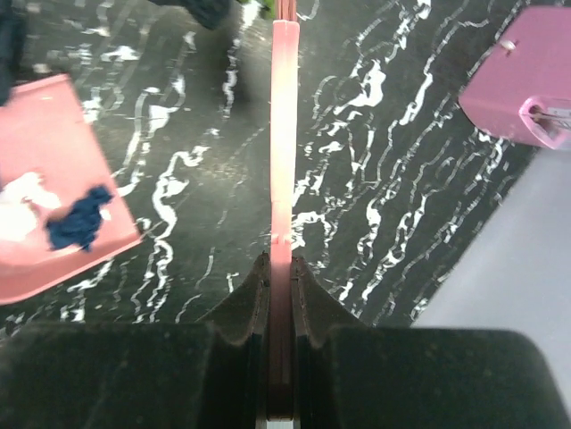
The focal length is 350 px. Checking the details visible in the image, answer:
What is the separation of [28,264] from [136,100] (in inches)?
6.13

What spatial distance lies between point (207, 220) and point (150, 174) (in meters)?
0.068

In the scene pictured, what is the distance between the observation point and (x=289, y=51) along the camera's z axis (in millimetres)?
126

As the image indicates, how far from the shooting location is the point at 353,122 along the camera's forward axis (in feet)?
1.082

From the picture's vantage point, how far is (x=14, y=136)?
0.251 meters

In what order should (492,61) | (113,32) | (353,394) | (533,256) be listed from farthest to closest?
(533,256) → (492,61) → (113,32) → (353,394)

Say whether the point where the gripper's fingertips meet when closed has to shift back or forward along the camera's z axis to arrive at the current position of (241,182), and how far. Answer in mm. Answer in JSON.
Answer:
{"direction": "forward", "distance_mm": 175}

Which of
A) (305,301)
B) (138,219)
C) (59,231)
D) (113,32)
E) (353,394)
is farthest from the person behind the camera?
(138,219)

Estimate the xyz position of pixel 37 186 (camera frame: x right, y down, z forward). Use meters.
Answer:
(-0.190, -0.024, 0.264)

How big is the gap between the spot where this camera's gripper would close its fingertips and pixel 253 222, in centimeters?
20.4

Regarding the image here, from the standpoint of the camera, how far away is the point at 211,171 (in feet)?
1.019

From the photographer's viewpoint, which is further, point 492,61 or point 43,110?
point 492,61

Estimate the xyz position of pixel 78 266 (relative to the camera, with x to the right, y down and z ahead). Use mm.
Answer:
(-169, 40, 283)

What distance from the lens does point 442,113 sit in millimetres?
356

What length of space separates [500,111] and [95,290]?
0.415 m

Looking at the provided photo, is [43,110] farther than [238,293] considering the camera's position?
Yes

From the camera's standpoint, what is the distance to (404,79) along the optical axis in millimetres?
324

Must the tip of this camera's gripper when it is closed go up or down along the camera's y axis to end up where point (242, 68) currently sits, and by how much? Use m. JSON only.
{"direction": "up", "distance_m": 0.138}

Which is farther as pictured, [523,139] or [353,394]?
[523,139]

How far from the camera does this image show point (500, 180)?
1.414 ft

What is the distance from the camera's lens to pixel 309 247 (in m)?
0.388

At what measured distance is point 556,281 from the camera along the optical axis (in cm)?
40.2

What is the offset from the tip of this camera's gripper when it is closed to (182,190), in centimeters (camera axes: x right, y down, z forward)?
(-9.1, -4.4, 16.2)

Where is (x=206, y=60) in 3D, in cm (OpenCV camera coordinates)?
(-6.1, -12.0, 26.6)

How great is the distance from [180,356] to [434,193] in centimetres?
42.0

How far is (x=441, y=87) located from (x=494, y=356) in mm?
363

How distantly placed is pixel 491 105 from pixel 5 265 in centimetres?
43.5
